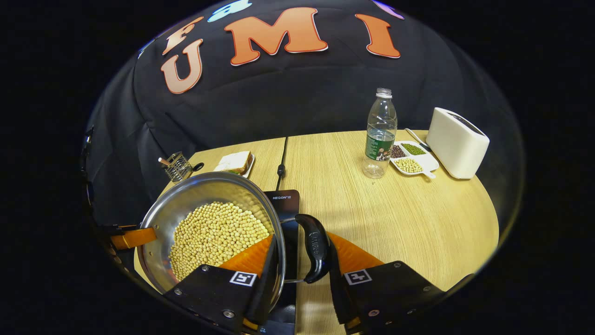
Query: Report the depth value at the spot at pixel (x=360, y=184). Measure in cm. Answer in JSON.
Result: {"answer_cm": 31.0}
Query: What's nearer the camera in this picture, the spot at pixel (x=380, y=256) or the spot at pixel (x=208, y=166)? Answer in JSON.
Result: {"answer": "spot at pixel (x=380, y=256)"}
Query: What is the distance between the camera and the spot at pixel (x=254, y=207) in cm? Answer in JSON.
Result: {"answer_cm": 19.0}
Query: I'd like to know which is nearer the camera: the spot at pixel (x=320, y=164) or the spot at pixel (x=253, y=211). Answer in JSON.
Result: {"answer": "spot at pixel (x=253, y=211)"}
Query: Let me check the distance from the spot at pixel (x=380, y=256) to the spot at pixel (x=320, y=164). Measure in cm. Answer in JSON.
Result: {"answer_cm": 28.2}
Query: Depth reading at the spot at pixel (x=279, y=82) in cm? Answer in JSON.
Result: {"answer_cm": 44.9}
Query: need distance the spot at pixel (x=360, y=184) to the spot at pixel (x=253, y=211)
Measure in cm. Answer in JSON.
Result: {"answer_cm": 23.3}
